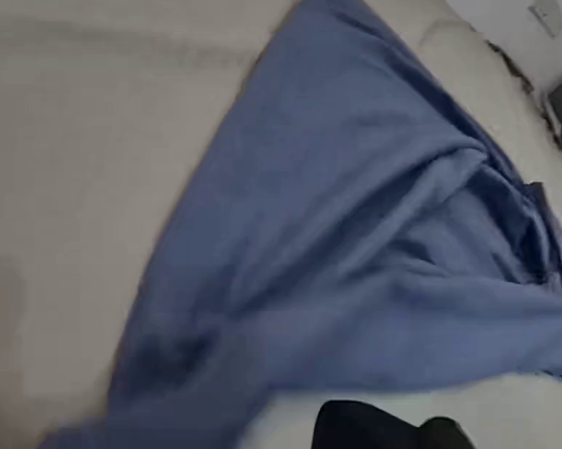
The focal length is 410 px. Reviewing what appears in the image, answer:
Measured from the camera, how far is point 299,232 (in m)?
0.183

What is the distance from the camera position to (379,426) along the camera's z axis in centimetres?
8.7

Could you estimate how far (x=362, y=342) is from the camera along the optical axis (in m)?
0.183

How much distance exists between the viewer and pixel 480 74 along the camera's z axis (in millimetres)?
750

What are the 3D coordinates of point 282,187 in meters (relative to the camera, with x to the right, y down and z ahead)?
(0.001, -0.017, 0.193)

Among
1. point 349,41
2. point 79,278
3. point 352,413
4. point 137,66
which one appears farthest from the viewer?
point 349,41

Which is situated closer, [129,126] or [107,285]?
[107,285]

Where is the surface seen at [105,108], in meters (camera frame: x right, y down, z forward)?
(-0.070, -0.049, 0.154)

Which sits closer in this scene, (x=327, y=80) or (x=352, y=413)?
(x=352, y=413)

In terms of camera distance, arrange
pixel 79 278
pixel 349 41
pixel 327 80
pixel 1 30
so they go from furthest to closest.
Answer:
1. pixel 349 41
2. pixel 327 80
3. pixel 1 30
4. pixel 79 278

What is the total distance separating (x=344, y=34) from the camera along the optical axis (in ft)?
1.100

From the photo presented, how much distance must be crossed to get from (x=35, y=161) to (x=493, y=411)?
0.295 meters

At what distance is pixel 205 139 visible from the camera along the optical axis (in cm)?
18.2

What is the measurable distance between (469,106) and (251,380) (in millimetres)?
521

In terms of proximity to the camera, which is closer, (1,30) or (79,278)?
(79,278)

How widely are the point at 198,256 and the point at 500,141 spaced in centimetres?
55.9

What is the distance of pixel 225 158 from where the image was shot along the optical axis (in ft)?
0.593

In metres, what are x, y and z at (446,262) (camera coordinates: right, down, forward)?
(0.107, 0.024, 0.258)

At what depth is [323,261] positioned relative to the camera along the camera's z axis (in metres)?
0.188

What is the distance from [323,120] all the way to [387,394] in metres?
0.158

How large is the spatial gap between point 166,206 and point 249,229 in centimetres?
3.6

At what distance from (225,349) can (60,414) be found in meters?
0.059

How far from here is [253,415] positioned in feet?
0.439
